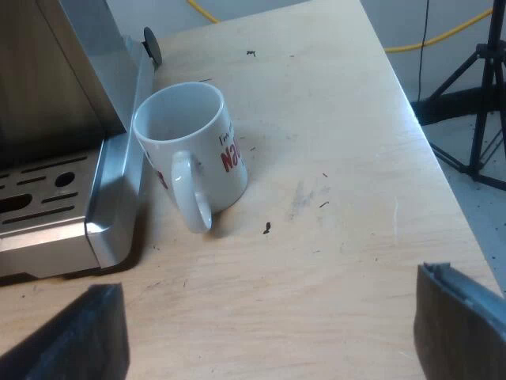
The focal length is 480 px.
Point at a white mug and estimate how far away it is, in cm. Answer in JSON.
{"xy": [194, 150], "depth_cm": 39.6}
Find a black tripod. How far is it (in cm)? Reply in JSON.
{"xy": [481, 104], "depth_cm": 129.6}
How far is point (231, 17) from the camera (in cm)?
115.2
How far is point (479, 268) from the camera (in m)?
0.362
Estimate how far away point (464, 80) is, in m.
1.474
